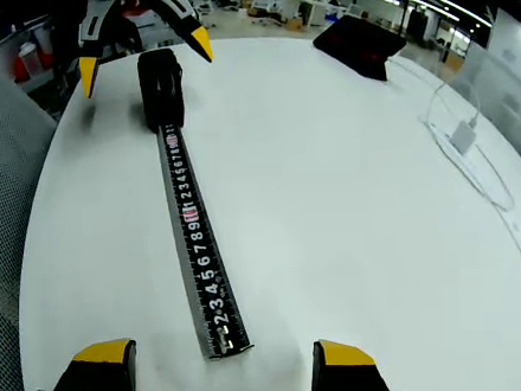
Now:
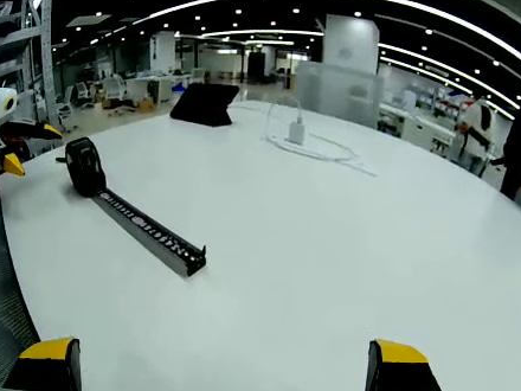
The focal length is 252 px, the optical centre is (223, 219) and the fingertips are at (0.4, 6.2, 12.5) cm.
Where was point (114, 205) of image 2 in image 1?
[172, 156]
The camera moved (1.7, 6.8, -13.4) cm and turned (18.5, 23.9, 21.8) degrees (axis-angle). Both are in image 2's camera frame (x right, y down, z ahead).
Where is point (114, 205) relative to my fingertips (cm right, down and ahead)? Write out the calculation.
In image 1: (172, 156)
Lens distortion: small
Corrected for the turn = (172, 156) rotated by (-18.5, -23.9, -21.8) degrees = (40, 284)
Disparity in y = 284 - 205 = 79 px
Pixels from centre = 284 - 219 = 65 px
Depth = (focal length × move down - pixels from centre × move ahead) / disparity = (252 × 6.8 - 65 × (-13.4)) / 79 = (1713.6 - (-871)) / 79 = 2584.6 / 79 = 32.7 cm
Right of the camera ≈ -15.2 cm
Down from the camera ≈ -2.0 cm
Offset = (right, down, depth) - fingertips = (-15.2, -2.0, 32.7) - (0.4, 6.2, 12.5) = (-15.6, -8.2, 20.2) cm
Between the fingers? no
